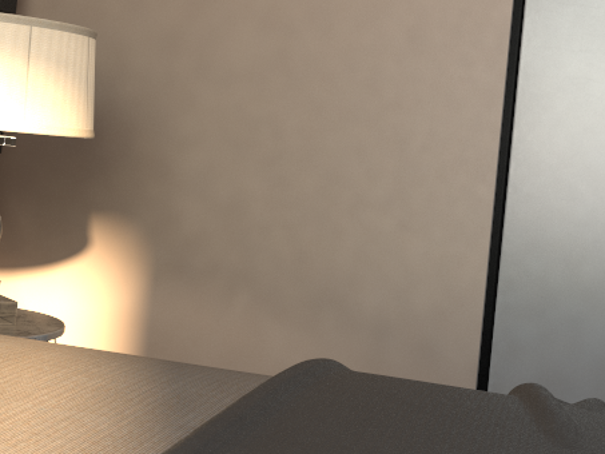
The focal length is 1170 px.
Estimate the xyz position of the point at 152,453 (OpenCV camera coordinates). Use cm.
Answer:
(-13, 20, 109)

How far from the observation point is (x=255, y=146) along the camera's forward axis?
3.36 metres

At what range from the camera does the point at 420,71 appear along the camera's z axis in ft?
10.6

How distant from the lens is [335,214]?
3.31 meters

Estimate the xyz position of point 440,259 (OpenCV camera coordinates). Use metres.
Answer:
(0.38, 0.09, 3.24)

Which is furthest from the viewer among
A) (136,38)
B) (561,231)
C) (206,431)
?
(136,38)

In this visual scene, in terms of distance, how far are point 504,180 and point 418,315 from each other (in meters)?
0.44

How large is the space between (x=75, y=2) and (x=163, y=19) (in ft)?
0.92

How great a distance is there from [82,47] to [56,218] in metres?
1.18

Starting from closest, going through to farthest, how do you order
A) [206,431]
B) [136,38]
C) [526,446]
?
1. [206,431]
2. [526,446]
3. [136,38]

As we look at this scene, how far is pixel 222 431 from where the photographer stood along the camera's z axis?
106cm

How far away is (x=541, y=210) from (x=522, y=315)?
0.97ft

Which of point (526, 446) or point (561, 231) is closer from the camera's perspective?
point (526, 446)

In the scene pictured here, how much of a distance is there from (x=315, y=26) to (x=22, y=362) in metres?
2.05

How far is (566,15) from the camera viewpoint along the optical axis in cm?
317

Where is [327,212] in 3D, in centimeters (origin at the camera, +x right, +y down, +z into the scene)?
(7, -4, 331)

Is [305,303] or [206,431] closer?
[206,431]

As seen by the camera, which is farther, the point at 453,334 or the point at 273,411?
the point at 453,334

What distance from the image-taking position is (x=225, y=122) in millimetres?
3377

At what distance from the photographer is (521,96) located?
126 inches

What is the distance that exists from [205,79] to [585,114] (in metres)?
1.09

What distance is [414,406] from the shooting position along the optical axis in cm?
129

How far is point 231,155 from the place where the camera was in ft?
11.1
